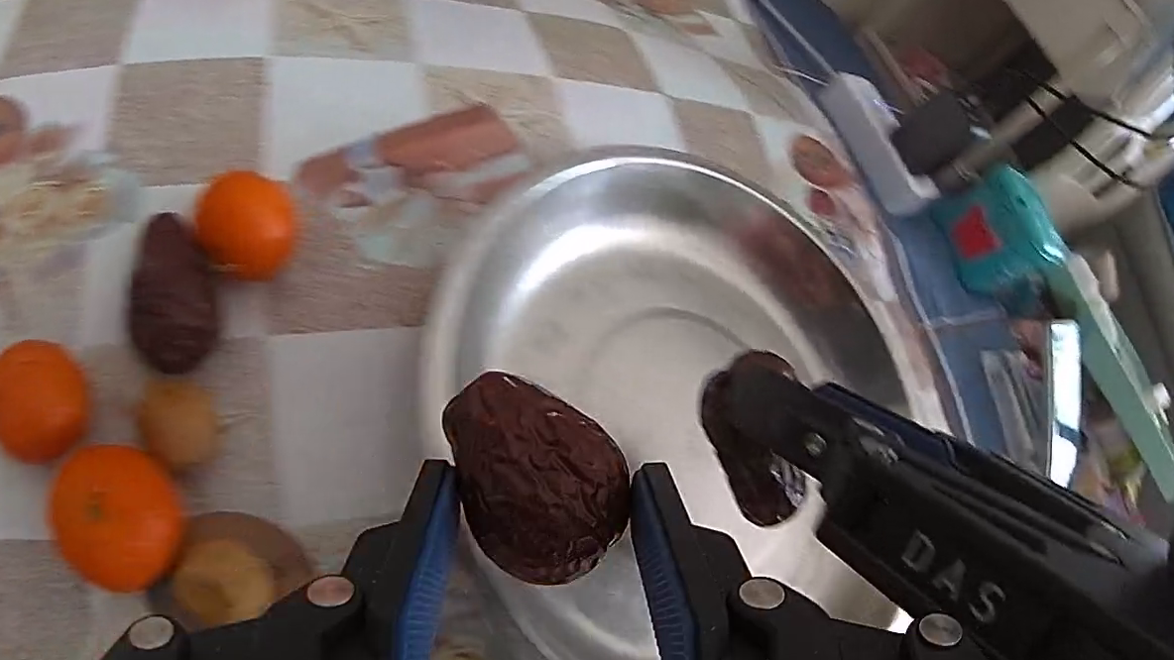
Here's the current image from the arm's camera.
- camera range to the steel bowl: 22.7 cm
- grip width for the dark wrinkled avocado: 4.3 cm
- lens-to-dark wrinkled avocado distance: 11.0 cm
